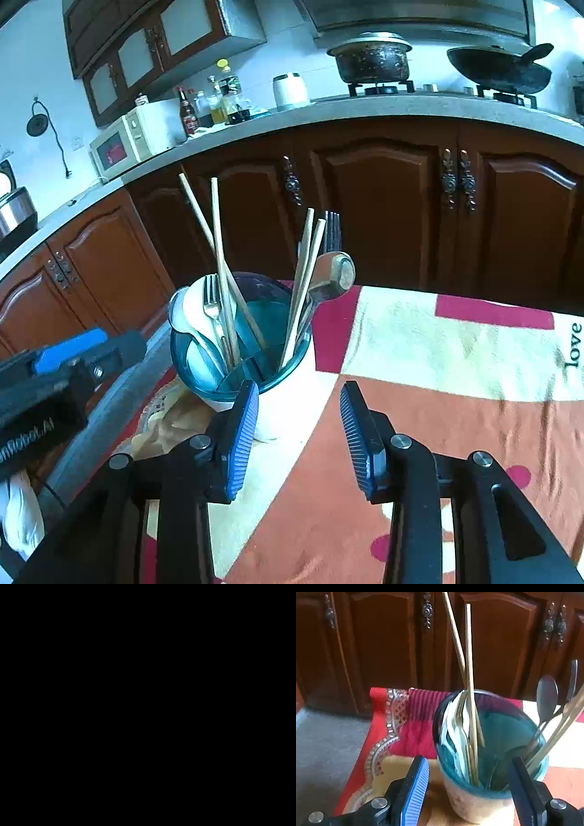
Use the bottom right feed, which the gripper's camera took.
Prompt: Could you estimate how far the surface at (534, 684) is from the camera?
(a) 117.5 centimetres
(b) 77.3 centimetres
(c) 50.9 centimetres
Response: b

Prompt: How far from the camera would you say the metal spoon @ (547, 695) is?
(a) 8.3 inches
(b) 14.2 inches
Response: a

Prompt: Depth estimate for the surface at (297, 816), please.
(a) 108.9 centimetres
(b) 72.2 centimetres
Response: b

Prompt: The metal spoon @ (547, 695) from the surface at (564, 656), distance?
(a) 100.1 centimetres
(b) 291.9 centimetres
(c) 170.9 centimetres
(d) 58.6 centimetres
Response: d

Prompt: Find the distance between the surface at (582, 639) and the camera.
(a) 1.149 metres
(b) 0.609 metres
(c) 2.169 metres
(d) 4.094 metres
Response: b

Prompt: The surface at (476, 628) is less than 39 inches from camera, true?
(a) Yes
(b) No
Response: a

